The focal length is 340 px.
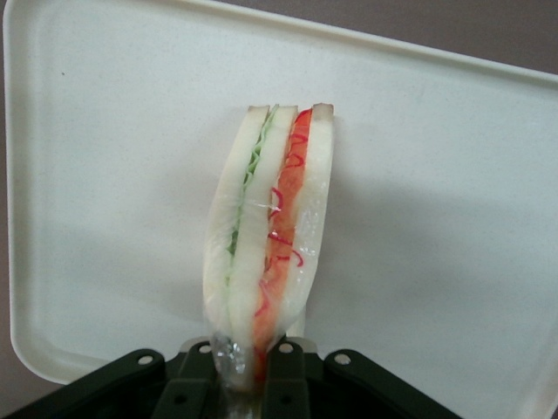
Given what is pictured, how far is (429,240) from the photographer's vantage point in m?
0.210

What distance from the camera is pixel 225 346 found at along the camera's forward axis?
118mm

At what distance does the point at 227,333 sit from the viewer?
119 millimetres

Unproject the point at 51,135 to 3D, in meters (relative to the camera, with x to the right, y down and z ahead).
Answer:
(-0.142, -0.048, 0.208)

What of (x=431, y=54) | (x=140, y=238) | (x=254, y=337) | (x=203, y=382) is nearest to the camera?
(x=203, y=382)

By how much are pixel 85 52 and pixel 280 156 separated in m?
0.136

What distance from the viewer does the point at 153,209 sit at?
8.52 inches

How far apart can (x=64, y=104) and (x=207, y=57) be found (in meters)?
0.092

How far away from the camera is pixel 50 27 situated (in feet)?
0.627

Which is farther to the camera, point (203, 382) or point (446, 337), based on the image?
point (446, 337)

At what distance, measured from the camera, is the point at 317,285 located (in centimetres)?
22.3

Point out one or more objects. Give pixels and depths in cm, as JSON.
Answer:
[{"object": "cream tray", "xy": [453, 219], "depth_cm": 20.5}, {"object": "sandwich", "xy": [271, 236], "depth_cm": 13.5}]

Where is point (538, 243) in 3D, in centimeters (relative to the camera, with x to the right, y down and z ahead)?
(15.7, 1.8, 20.6)

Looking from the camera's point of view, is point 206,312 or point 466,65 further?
point 466,65

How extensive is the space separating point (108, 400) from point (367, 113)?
0.177 meters

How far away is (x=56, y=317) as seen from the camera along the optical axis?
243 millimetres

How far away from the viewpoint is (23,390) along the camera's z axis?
26.6 cm

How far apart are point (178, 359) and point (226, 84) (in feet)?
0.479
